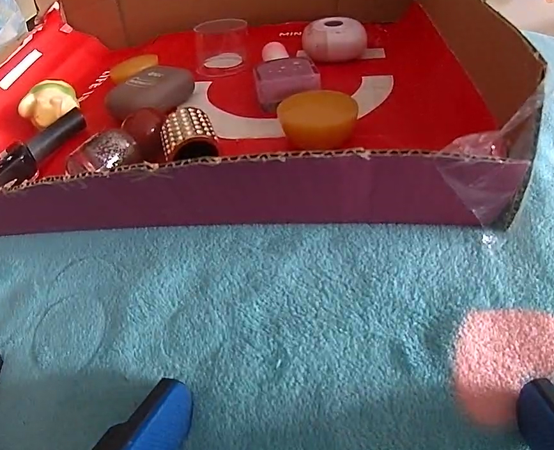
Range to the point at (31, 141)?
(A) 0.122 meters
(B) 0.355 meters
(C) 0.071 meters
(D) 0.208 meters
D
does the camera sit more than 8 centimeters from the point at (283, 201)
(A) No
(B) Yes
B
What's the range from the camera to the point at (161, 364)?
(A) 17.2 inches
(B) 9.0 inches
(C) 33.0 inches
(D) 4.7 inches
D
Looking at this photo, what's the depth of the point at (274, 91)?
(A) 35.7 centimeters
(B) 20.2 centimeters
B
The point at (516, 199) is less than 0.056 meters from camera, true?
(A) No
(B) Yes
A
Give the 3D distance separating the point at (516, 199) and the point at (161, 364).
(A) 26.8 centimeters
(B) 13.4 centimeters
B
